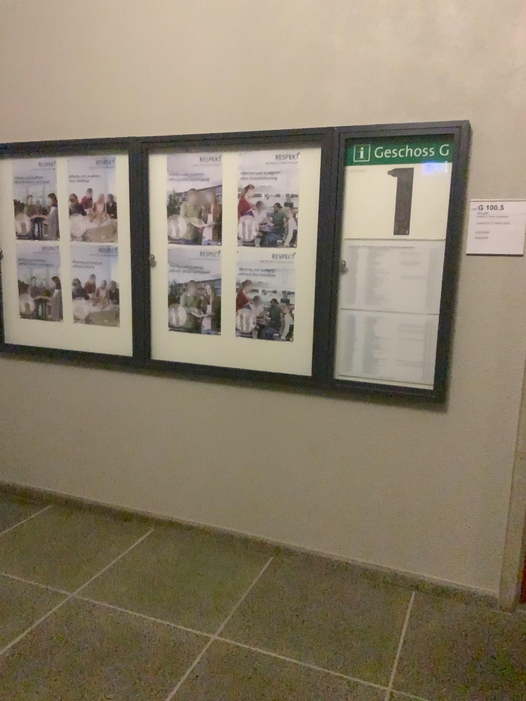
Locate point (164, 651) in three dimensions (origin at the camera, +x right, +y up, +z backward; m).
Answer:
(-0.36, -1.14, -2.17)

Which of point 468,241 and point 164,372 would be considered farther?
point 164,372

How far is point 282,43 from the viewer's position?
2.53 meters

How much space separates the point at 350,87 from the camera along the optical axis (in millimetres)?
2445

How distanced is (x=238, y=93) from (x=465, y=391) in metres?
1.65

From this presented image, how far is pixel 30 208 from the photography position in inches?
125

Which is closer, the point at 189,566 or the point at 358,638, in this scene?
the point at 358,638

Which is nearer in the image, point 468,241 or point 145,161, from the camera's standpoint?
point 468,241

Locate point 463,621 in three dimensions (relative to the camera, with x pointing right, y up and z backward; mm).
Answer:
(819, -1137, -2385)

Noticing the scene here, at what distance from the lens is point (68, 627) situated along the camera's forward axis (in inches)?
90.1

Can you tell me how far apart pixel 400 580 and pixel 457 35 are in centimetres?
230

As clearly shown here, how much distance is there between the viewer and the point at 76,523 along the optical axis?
310 centimetres

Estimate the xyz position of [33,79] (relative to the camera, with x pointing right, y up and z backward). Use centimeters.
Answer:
(-119, 137, -304)

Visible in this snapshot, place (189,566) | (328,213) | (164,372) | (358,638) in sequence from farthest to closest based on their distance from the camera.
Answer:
(164,372) > (189,566) > (328,213) > (358,638)

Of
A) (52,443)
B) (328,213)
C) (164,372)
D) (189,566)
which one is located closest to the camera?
(328,213)

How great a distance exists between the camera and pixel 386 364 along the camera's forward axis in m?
2.56

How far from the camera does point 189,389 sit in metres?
2.96

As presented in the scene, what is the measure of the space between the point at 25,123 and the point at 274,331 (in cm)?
177

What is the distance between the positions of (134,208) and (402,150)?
1305 mm

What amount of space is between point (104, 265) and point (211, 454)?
1125 millimetres

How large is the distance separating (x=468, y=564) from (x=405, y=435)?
61 centimetres

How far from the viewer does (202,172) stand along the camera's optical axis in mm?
2756

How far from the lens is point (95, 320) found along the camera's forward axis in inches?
123
